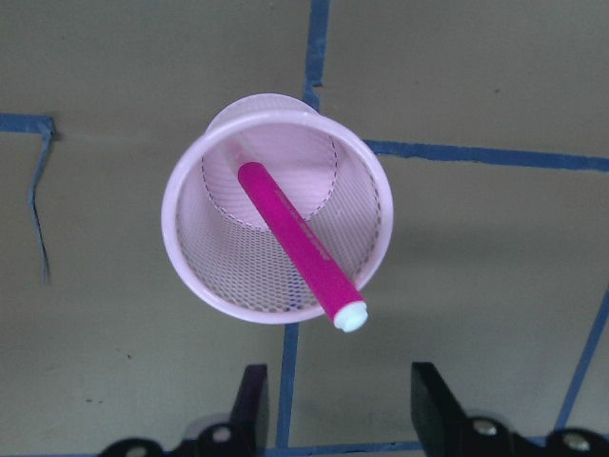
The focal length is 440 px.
- Which is closer to where the photo was taken from, the spot at 234,52 or the spot at 193,410? Tell me briefly.
- The spot at 234,52 is closest.
- Looking at this photo, what's the depth of the spot at 175,115? [centimetres] Tell me briefly.
- About 24.4 centimetres.
- Out of the spot at 536,131 and the spot at 451,339, which is closer in? Tell me briefly.
- Pretty sure it's the spot at 536,131.
- Measure the spot at 193,410 to the spot at 536,131, straight line. [centimetres] Tell me briefly.
- Just about 30.2 centimetres.
- Find the depth of the spot at 543,18. [centimetres] Tell me briefly.
- Approximately 24.8 centimetres.
- Using depth, how far is the spot at 543,18 from the spot at 234,52? [centimetres] Tell me briefly.
- The distance is about 17.5 centimetres.
- Please tell me the depth of the spot at 475,194 as seen from the camera. [centimetres] Tell me briefly.
- Depth: 28.5 centimetres.
